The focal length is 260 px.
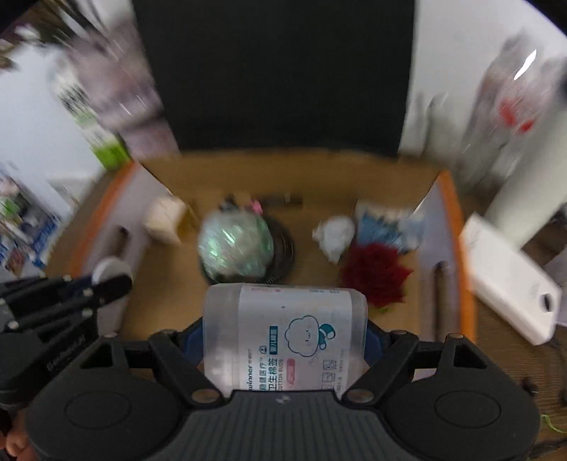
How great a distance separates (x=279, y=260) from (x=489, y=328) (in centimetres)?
22.2

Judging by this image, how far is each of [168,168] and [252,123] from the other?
0.108m

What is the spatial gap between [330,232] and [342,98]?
123 millimetres

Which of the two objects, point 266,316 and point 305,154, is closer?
point 266,316

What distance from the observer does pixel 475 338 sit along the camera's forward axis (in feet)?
0.630

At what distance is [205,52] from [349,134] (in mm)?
156

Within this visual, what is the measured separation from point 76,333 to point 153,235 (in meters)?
0.182

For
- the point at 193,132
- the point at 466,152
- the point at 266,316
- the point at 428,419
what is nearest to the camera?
the point at 428,419

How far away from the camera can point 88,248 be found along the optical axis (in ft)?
0.683

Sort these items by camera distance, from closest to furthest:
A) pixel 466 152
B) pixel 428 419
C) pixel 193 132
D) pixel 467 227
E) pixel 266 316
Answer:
1. pixel 428 419
2. pixel 266 316
3. pixel 466 152
4. pixel 467 227
5. pixel 193 132

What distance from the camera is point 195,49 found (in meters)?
0.176

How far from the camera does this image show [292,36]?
153 millimetres

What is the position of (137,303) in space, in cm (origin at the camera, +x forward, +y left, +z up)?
(25.1, 15.9, -5.1)

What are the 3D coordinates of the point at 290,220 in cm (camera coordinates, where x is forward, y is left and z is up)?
(27.4, -0.6, 3.7)

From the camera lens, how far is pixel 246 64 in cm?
18.6

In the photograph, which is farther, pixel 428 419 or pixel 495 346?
pixel 495 346

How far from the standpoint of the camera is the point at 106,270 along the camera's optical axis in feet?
0.551

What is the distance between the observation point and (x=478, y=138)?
22.9 centimetres

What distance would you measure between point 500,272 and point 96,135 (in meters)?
0.577

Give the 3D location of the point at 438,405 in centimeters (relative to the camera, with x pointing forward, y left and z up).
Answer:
(4.7, -3.6, -3.5)

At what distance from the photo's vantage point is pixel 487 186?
0.247 meters

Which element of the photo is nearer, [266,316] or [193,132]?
[266,316]

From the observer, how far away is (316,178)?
242 millimetres
